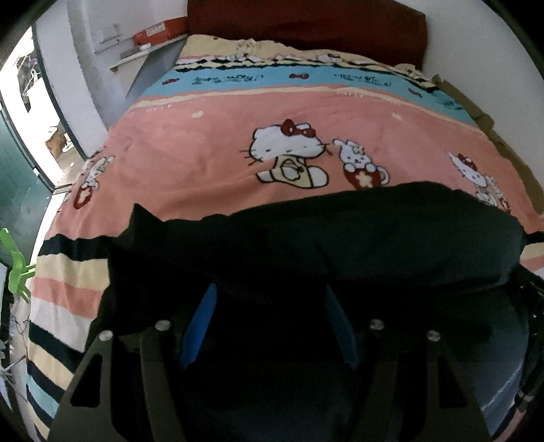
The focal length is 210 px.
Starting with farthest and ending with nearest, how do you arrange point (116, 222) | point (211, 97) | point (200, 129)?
1. point (211, 97)
2. point (200, 129)
3. point (116, 222)

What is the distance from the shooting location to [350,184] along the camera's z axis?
30.2 centimetres

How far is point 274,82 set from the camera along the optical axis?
54.6cm

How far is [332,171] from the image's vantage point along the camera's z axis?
12.36 inches

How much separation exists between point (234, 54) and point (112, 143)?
74.3cm

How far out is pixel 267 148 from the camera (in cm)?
33.3

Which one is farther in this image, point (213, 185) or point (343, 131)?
point (343, 131)

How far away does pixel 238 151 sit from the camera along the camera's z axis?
32.7 centimetres

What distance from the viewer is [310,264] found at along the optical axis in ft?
0.42

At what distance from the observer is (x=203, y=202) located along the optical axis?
9.94 inches

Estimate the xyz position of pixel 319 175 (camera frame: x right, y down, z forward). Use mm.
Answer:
(76, -82, 307)

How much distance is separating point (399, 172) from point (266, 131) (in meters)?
0.26

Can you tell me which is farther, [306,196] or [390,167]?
[390,167]

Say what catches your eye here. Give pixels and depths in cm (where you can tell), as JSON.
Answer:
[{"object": "pink cartoon-print bedspread", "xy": [211, 149], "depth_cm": 32.7}, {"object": "green hanger", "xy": [19, 266]}, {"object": "doorway", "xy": [30, 112]}, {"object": "dark red headboard", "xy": [306, 24]}, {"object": "large black garment", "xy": [340, 245], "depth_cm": 12.4}, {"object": "red box", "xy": [159, 34]}]

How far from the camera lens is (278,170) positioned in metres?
0.30

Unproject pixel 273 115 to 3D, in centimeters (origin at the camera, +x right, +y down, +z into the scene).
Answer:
(0.8, -24.3, 40.1)

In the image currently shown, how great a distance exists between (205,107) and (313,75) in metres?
0.44

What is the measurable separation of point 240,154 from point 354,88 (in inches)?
20.54
